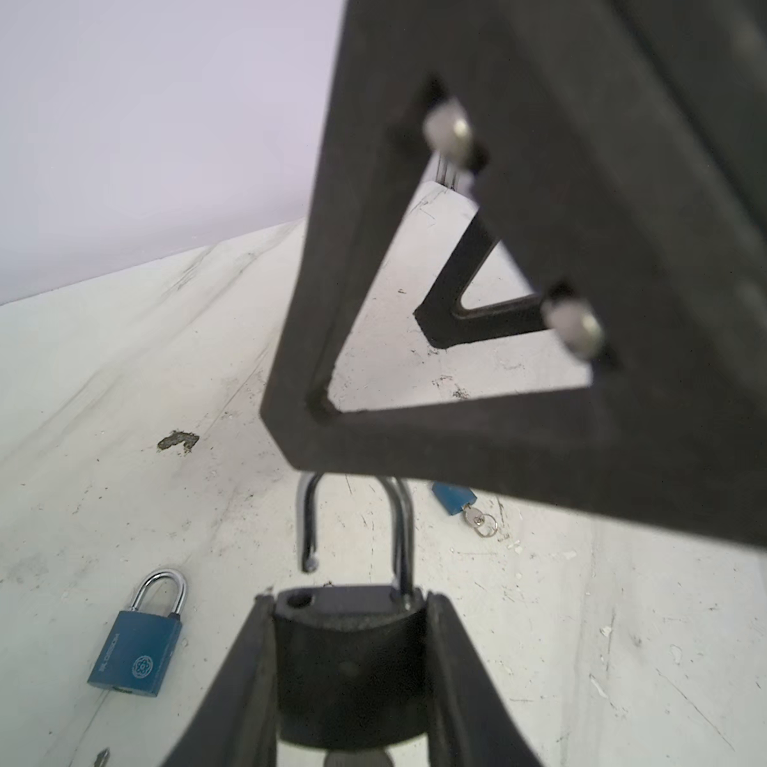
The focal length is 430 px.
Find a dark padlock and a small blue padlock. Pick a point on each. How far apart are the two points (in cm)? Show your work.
Dark padlock: at (350, 632), depth ≈ 8.4 cm
Small blue padlock: at (133, 659), depth ≈ 23.5 cm
Difference in the image plane ≈ 15.4 cm
Depth difference = 23.5 − 8.4 = 15.1 cm
Straight-line distance = √(difference in the image plane² + depth difference²) = √(15.4² + 15.1²) = 21.6 cm
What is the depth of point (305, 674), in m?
0.085
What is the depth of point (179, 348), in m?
0.433
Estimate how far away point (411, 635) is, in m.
0.087
